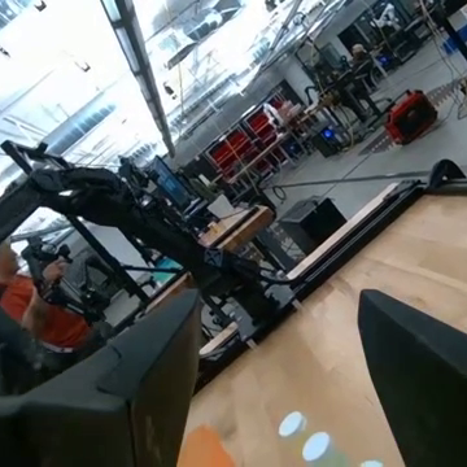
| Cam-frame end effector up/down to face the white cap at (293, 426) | Down. |
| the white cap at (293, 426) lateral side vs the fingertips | Right. |
